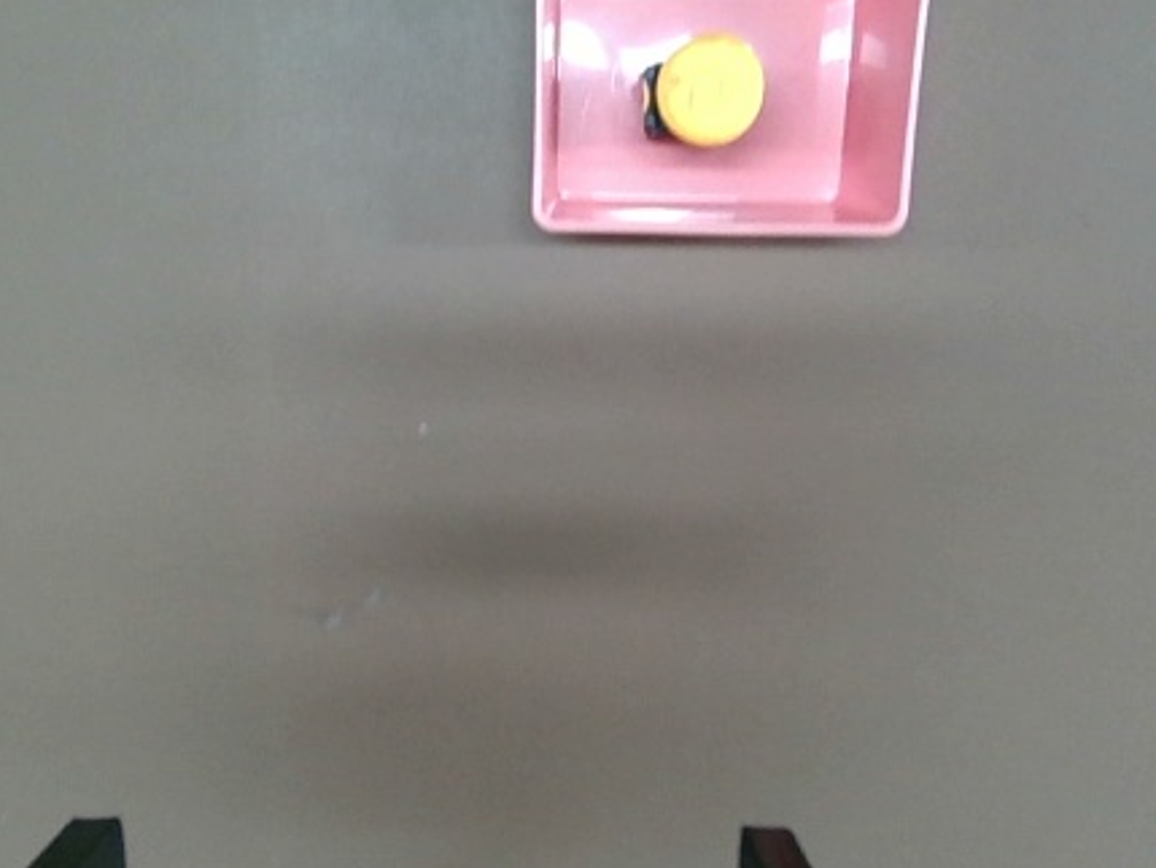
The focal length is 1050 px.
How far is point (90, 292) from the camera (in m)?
0.491
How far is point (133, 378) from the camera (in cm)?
50.1
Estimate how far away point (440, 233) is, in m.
0.479
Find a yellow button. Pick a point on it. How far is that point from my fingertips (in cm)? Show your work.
Where the fingertips would meet: at (442, 853), depth ≈ 16.4 cm
Yellow button: at (710, 90), depth ≈ 38.0 cm
Ahead = object depth - fingertip depth = 38.0 - 16.4 = 21.6 cm
Right of the fingertips ≈ 8.4 cm
Down from the fingertips ≈ -20.0 cm
Total distance = sqrt(ahead^2 + right^2 + down^2) = sqrt(21.6^2 + 8.4^2 + (-20.0)^2) = 30.6 cm
